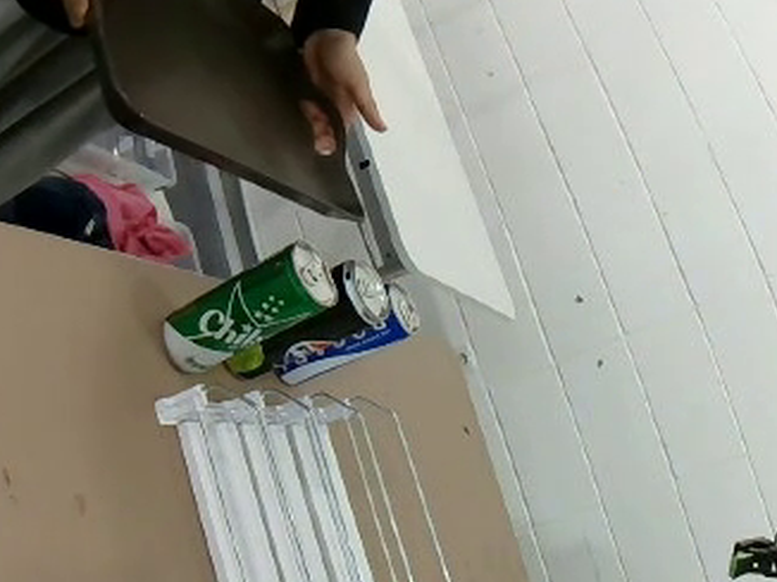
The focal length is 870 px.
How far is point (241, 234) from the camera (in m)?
2.602
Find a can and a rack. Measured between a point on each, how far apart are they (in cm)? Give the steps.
Can: pixel (282, 289), depth ~ 58.3 cm
Rack: pixel (308, 485), depth ~ 73.2 cm
Offset across the image ~ 14.9 cm
Depth offset = 73.2 - 58.3 = 14.9 cm
Distance = sqrt(offset across the image**2 + depth offset**2) = sqrt(14.9**2 + 14.9**2) = 21.1 cm
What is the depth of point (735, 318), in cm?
201.3
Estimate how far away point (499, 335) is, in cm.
222.1
